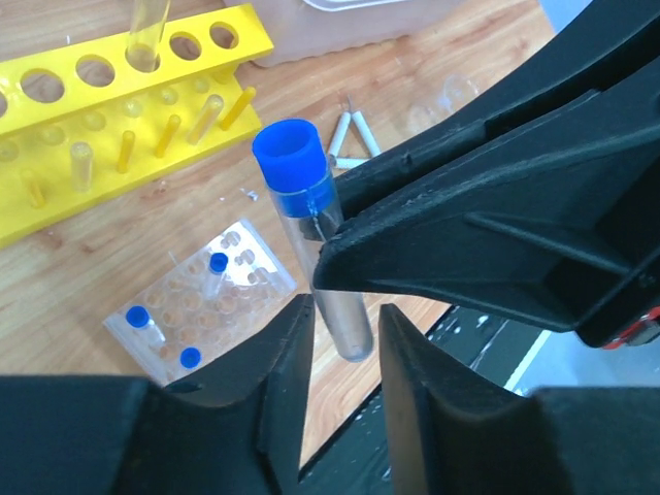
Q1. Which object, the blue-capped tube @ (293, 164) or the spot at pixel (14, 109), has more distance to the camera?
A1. spot at pixel (14, 109)

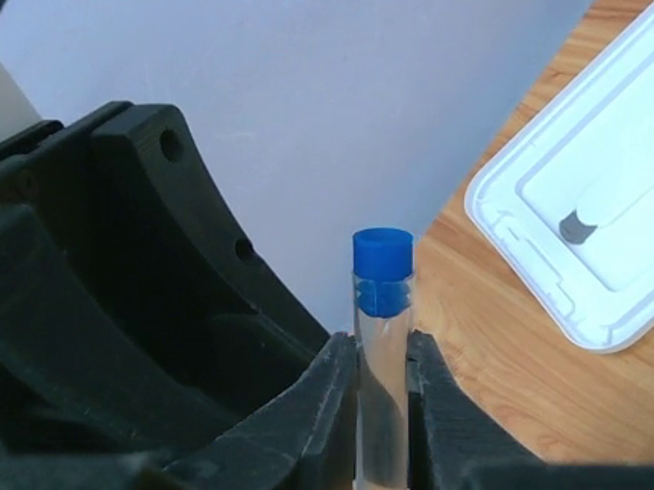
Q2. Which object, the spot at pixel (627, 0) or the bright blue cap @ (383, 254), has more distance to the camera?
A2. spot at pixel (627, 0)

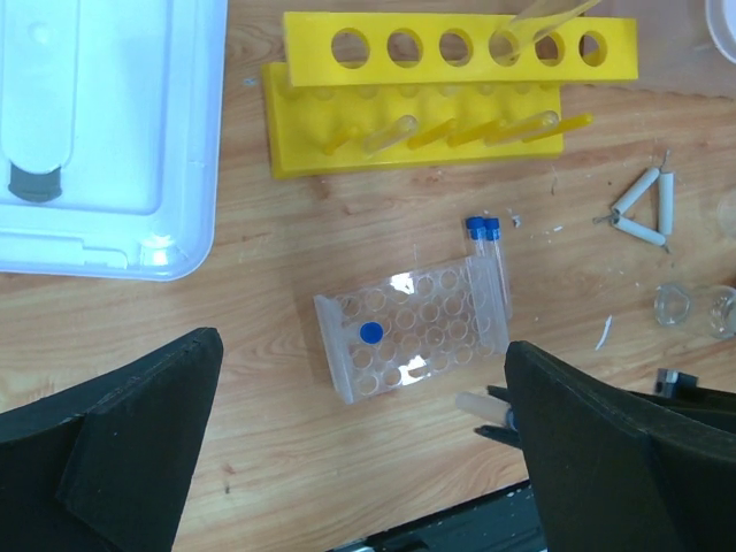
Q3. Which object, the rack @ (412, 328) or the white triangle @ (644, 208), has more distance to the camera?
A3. white triangle

